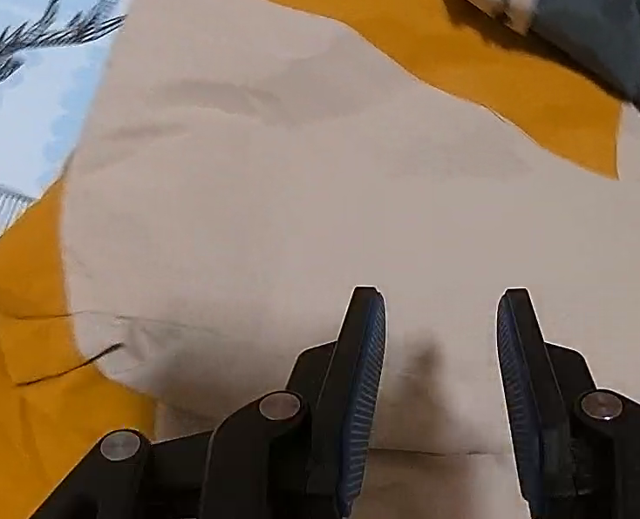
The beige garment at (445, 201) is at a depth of 23.0cm.
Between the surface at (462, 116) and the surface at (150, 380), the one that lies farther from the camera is the surface at (462, 116).
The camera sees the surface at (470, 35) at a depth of 24.3cm.
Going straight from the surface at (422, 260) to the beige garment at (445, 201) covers 3.0cm.
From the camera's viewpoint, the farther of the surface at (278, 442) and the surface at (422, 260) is the surface at (422, 260).
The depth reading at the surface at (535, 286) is 22.5cm.
